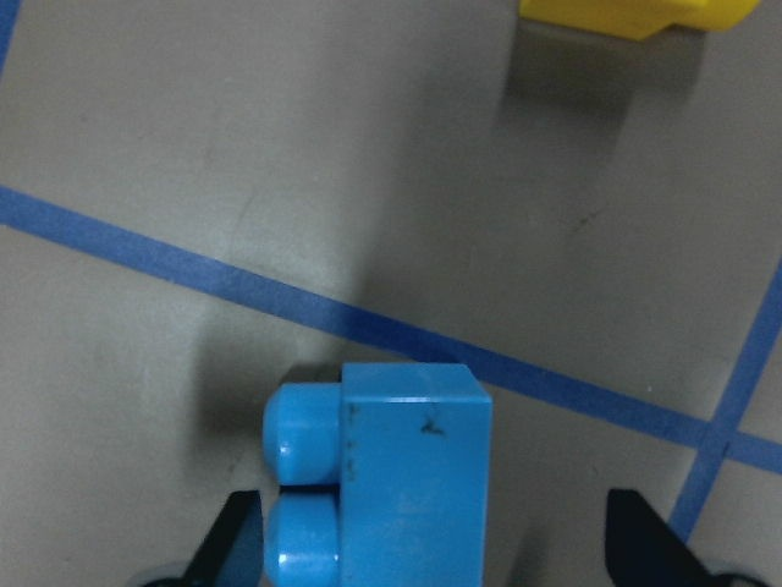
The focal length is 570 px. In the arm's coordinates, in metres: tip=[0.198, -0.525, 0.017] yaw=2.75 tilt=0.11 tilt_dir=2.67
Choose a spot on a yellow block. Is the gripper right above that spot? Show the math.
Yellow block: pixel (631, 18)
Where the gripper would land: (438, 499)
Gap right in the image ≈ 0.051 m
Gap up in the image ≈ 0.129 m
Image right, in the arm's axes = (cos(yaw), sin(yaw)) = (cos(2.75), sin(2.75)) = (-0.924, 0.382)
Image up, in the arm's axes = (-sin(yaw), cos(yaw)) = (-0.382, -0.924)
Move = gap right × image right + gap up × image up = 0.051 × (-0.924, 0.382) + 0.129 × (-0.382, -0.924) = (-0.096, -0.100) m
New position = tip + move = (0.198, -0.525) + (-0.096, -0.100) = (0.102, -0.625) m
Distance to move = √((-0.096)² + (-0.100)²) = 0.139 m
Lined up (within 0.02 m)? 0.139 ≥ 0.02, so no
